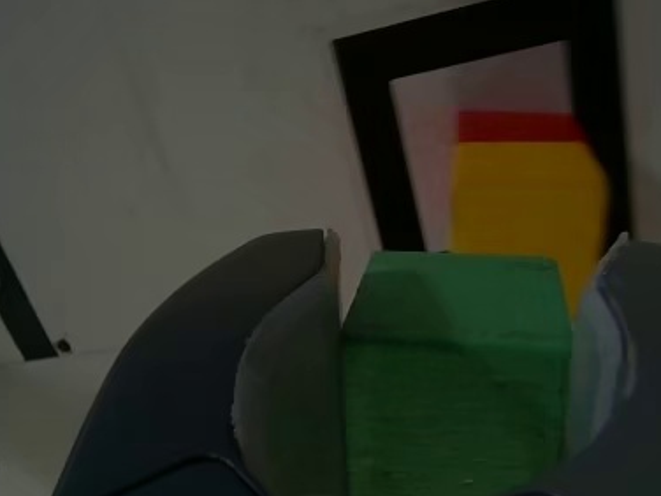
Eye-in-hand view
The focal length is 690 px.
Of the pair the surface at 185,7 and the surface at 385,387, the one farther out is the surface at 185,7.
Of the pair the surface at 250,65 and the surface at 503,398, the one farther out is the surface at 250,65.
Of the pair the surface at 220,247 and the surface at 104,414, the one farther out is the surface at 220,247.
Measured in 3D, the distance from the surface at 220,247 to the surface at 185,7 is 4 in.
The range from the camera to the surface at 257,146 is 11 in.
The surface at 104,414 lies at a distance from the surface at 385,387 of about 2 in.
